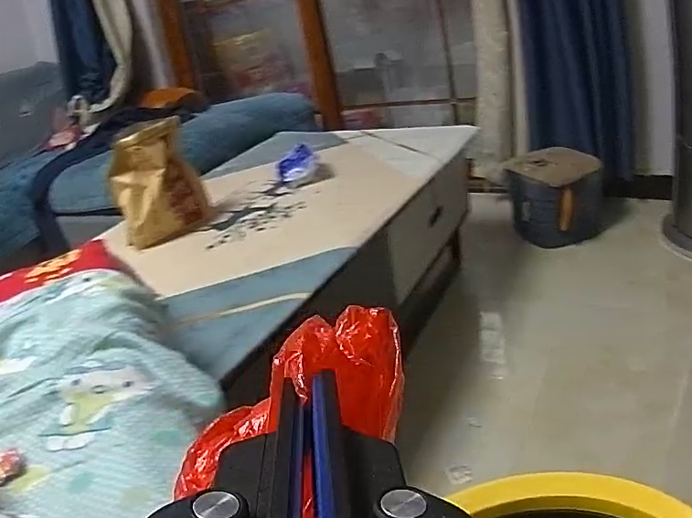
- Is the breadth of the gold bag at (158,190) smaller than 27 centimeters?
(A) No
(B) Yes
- (B) Yes
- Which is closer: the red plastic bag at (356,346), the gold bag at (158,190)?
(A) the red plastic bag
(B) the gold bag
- (A) the red plastic bag
